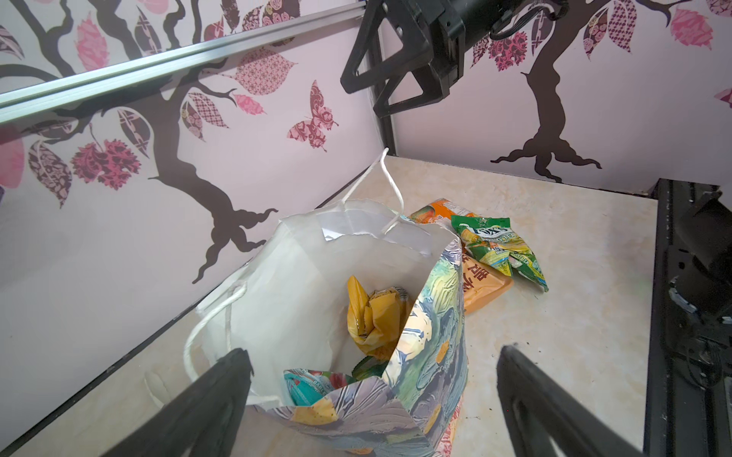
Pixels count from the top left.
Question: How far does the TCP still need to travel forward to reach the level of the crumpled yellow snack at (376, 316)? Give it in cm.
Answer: Something like 15.6 centimeters.

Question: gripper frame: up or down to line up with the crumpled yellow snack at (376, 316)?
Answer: It's down in the gripper's frame.

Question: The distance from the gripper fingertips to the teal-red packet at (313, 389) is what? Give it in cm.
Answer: It measures 23.5 centimeters.

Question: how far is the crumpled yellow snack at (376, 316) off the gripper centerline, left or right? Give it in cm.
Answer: Close to 1.0 centimeters to the right.

